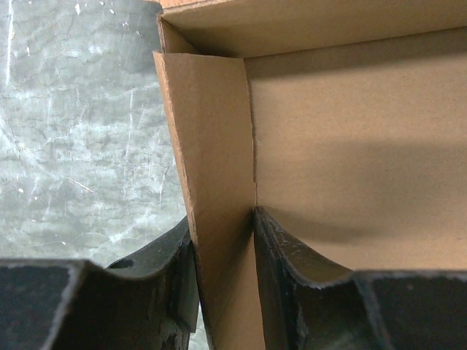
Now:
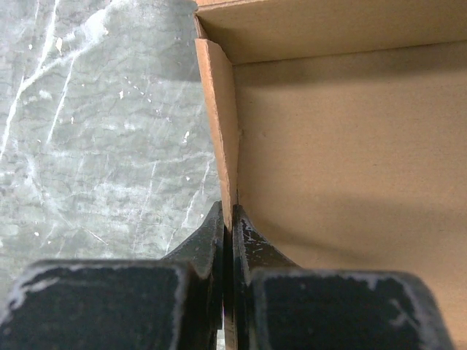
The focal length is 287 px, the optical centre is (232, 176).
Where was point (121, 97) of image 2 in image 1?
[78, 12]
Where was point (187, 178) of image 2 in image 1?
hidden
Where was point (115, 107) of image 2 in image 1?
[74, 26]
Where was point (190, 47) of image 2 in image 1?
out of view
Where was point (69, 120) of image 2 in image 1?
[25, 52]
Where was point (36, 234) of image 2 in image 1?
[21, 190]
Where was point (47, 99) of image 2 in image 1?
out of view
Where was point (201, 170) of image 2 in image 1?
hidden
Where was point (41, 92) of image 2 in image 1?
out of view
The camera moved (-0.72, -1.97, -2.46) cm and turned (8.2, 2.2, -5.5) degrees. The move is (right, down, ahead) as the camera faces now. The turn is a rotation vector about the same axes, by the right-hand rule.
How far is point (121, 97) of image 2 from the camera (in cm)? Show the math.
Match in image 1: (78, 12)
Lens distortion: small
Corrected for the turn = (78, 12) rotated by (-8.2, -2.2, 5.5) degrees = (89, 47)
Shift in y = 47 - 97 = -50 px
Pixels from centre = 47 - 176 = -129 px
Depth = (focal length * move down - pixels from centre * move ahead) / shift = (287 * (-1.97) - (-129) * (-2.46)) / (-50) = (-565.39 - 317.34) / (-50) = -882.73 / (-50) = 17.7 cm
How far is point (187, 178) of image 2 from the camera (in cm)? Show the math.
Match in image 1: hidden, so can't triangulate
Depth by eye: about 17.5 cm
